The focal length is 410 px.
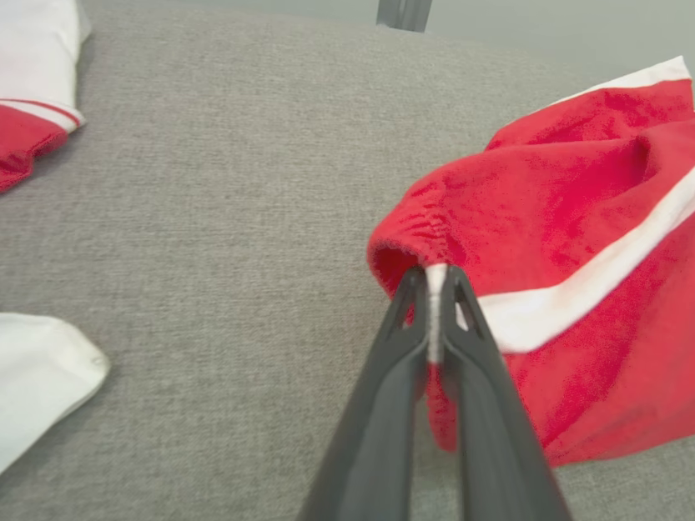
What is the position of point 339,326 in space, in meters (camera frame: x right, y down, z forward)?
(-0.003, 0.026, 0.164)

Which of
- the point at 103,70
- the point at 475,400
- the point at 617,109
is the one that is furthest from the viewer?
the point at 103,70

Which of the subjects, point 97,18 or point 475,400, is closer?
point 475,400

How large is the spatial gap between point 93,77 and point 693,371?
313 millimetres

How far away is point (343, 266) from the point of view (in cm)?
17.9

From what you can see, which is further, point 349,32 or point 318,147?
point 349,32

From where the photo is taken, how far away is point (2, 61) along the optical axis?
0.215 meters

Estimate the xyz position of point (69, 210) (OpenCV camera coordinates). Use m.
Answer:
(-0.111, -0.020, 0.185)

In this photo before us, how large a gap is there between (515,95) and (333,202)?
181 mm

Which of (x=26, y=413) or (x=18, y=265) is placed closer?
(x=26, y=413)

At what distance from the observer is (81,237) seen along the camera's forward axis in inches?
6.97

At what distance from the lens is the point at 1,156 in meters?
0.181

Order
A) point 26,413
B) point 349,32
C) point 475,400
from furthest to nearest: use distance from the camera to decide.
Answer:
point 349,32, point 26,413, point 475,400

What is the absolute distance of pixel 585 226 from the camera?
0.141 metres

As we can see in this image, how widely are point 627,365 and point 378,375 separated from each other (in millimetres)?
99

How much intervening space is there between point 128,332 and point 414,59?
261 millimetres

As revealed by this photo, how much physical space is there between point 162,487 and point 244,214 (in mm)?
107

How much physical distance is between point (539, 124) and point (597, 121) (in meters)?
0.037

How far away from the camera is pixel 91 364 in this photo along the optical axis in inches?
5.51

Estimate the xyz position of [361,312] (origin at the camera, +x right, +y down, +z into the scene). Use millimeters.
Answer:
(6, 21, 167)

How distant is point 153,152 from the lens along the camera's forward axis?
208 mm

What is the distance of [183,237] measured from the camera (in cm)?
18.1

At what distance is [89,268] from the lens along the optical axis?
170mm
